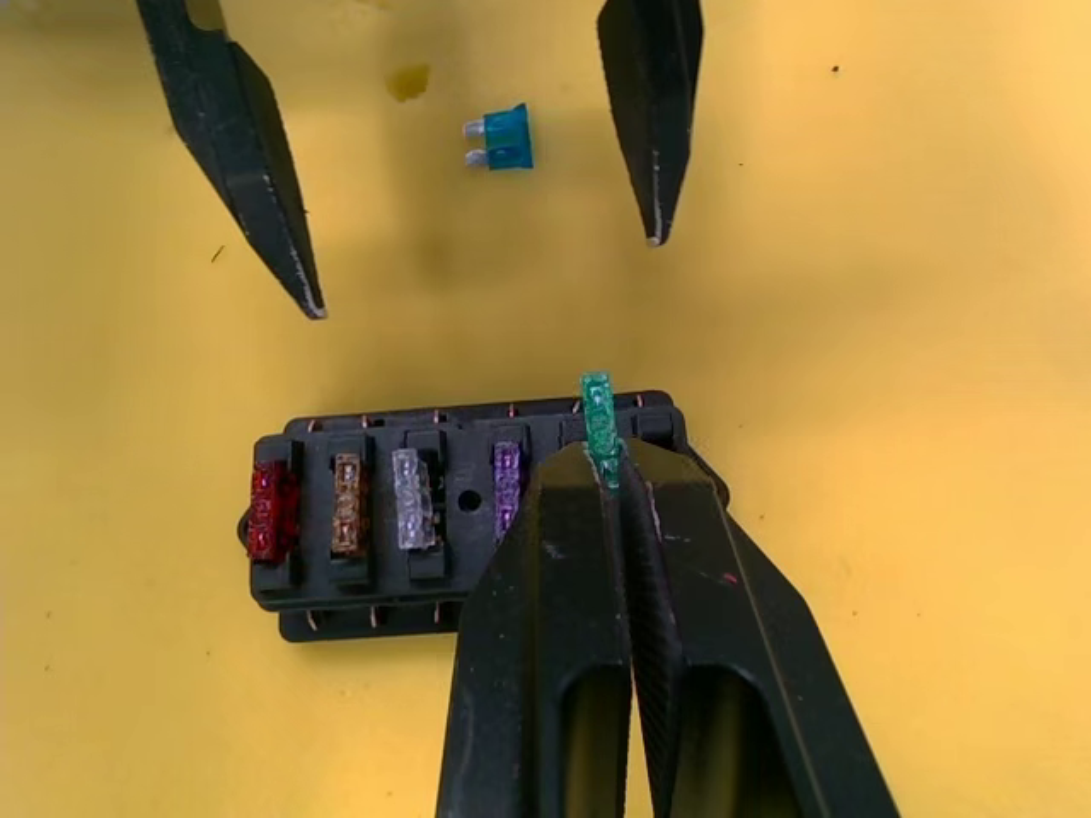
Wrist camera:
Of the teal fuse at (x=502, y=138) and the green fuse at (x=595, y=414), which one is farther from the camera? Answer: The teal fuse.
